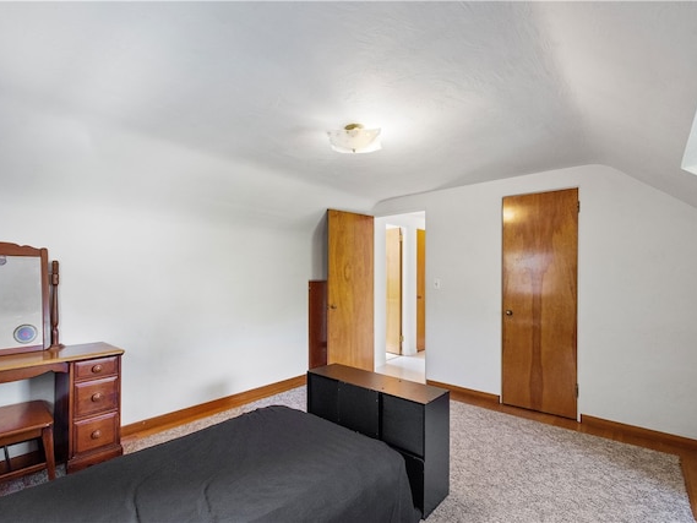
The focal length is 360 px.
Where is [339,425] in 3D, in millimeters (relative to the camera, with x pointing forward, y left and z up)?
(2060, 52, -934)

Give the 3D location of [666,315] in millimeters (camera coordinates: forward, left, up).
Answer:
(2881, -2454, -416)

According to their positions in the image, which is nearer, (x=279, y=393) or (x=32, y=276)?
(x=32, y=276)

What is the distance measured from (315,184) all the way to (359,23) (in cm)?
232

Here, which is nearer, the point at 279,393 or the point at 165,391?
the point at 165,391

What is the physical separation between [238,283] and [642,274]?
355cm

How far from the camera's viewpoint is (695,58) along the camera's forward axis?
120 cm

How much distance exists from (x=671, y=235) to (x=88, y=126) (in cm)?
416

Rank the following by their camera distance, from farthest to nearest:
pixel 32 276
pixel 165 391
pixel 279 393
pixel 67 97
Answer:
pixel 279 393 > pixel 165 391 > pixel 32 276 > pixel 67 97

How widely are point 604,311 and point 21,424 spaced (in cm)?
422

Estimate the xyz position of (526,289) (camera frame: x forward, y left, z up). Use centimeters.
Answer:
(355, -171, -27)

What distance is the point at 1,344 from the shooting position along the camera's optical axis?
88.5 inches

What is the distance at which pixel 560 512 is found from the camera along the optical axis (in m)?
1.99

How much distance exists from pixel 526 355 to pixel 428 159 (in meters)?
2.10

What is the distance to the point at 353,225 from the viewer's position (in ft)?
14.6

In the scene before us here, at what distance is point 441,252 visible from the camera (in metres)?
4.12

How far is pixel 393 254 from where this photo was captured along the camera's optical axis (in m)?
5.93

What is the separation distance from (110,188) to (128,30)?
1.61 m

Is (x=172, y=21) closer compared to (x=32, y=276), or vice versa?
(x=172, y=21)

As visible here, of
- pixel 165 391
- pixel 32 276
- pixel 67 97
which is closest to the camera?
pixel 67 97

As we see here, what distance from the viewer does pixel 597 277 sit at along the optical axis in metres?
3.18

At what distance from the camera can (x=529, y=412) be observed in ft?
11.4

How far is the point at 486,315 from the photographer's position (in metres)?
3.80
